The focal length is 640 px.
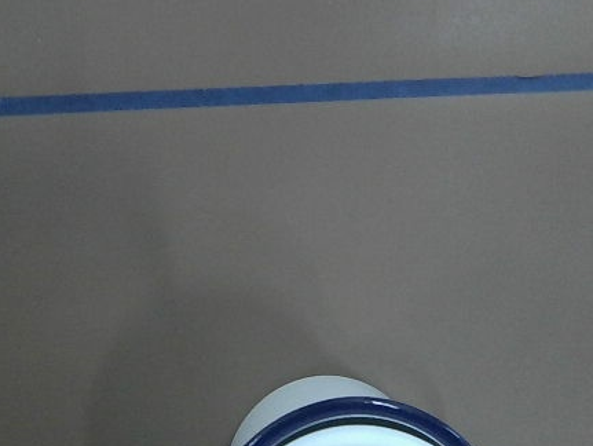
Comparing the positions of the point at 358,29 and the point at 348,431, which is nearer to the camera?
the point at 348,431

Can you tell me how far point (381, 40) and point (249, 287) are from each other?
0.489 feet

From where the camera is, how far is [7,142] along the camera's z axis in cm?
32.5

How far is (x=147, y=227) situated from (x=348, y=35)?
0.15 meters

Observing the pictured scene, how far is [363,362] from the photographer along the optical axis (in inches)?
12.95

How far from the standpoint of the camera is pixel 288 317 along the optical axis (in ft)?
1.08

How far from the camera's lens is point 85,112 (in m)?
0.33

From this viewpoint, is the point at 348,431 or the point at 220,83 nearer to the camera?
the point at 348,431

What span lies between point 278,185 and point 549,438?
0.634 feet

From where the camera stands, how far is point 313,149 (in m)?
0.34

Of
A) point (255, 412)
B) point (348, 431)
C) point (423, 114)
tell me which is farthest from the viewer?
point (423, 114)

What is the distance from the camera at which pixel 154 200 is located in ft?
1.08

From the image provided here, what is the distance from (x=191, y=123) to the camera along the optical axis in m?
0.33

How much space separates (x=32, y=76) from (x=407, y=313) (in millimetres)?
229

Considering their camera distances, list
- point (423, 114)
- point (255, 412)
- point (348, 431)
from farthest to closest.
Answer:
1. point (423, 114)
2. point (255, 412)
3. point (348, 431)

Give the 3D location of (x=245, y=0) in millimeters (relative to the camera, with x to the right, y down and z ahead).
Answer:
(-27, -118, 340)

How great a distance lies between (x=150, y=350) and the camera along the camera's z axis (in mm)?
322

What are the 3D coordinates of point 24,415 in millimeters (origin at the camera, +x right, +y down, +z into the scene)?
(-135, 95, 316)

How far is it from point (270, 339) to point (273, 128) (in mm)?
109

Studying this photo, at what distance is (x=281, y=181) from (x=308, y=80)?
56 millimetres

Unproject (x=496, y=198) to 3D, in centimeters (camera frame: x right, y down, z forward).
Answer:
(10.6, -1.3, 34.0)

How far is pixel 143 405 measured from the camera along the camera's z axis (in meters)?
0.32

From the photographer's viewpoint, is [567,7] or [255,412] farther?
[567,7]
